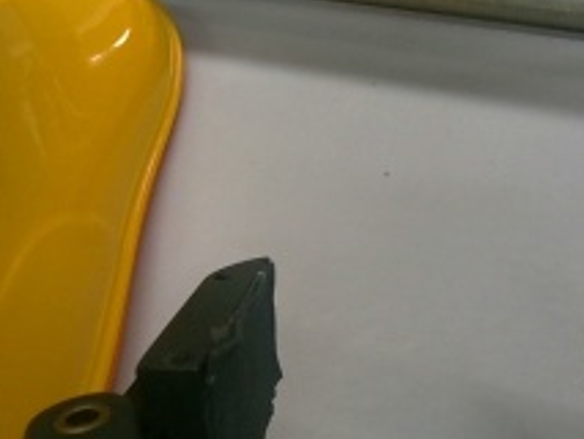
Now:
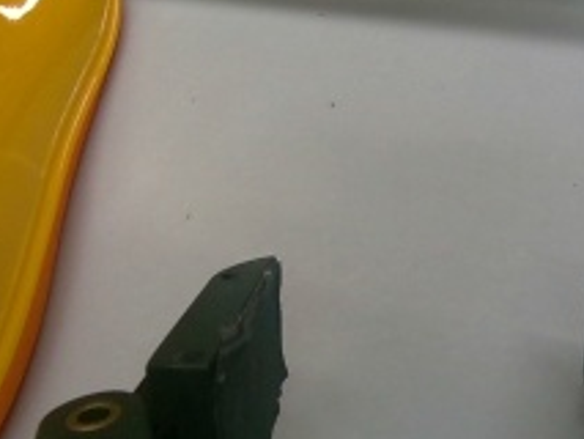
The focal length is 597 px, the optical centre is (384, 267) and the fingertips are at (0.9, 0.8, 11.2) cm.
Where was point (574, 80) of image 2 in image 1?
out of view
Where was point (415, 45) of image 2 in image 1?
[463, 117]
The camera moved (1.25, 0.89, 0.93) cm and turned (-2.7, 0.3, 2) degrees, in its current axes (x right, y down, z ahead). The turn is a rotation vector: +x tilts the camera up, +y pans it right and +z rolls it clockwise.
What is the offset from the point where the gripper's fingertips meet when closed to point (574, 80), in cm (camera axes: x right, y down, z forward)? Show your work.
Match in image 1: out of view, so can't triangulate
Estimated depth ≈ 15.6 cm
Right of the camera = (x - centre x) × depth / focal length = (574 - 384) × 15.6 / 597 = 5.0 cm
Down from the camera = (y - centre y) × depth / focal length = (80 - 267) × 15.6 / 597 = -4.9 cm
From the fingertips = (right, down, depth) - fingertips = (5.0, -4.9, 15.6) - (0.9, 0.8, 11.2) = (4.1, -5.7, 4.4) cm
Is that point where the fingertips would close? no
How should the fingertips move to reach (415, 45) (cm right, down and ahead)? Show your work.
Match in image 1: (463, 117)
Lens distortion: small
Without the rotation = (463, 117) rotated by (2.7, -0.3, -2) degrees = (455, 84)
Parallax in x = 455 - 415 = 40 px
Pixels from centre = 455 - 384 = 71 px
Depth = (focal length × move right - pixels from centre × move ahead) / parallax = (597 × 1.25 - 71 × 0.93) / 40 = (746.25 - 66.03) / 40 = 680.22 / 40 = 17.0 cm
Right of the camera = (x - centre x) × depth / focal length = (415 - 384) × 17.0 / 597 = 0.9 cm
Down from the camera = (y - centre y) × depth / focal length = (45 - 267) × 17.0 / 597 = -6.3 cm
From the fingertips = (right, down, depth) - fingertips = (0.9, -6.3, 17.0) - (0.9, 0.8, 11.2) = (0.0, -7.1, 5.8) cm
Is that point where the fingertips would close? no
